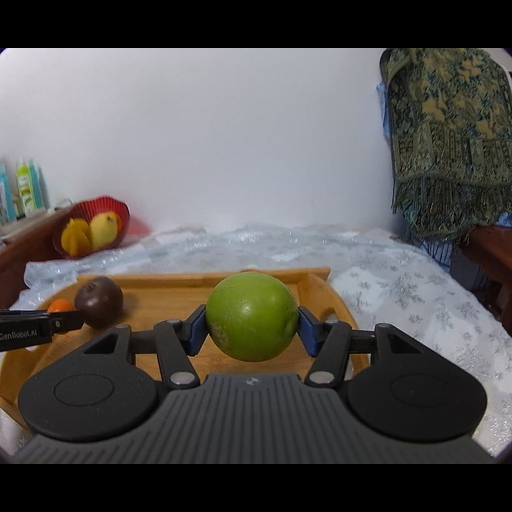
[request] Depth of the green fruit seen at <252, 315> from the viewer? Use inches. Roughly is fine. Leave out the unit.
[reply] 4
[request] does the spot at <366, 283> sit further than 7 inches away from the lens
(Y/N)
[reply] Y
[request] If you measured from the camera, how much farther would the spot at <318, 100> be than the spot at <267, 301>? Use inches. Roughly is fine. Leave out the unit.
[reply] 15
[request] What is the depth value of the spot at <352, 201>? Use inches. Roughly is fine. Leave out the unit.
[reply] 24
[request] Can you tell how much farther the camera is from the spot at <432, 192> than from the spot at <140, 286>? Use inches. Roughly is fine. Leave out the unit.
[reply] 4
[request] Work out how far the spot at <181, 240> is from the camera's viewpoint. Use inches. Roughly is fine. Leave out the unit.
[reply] 21
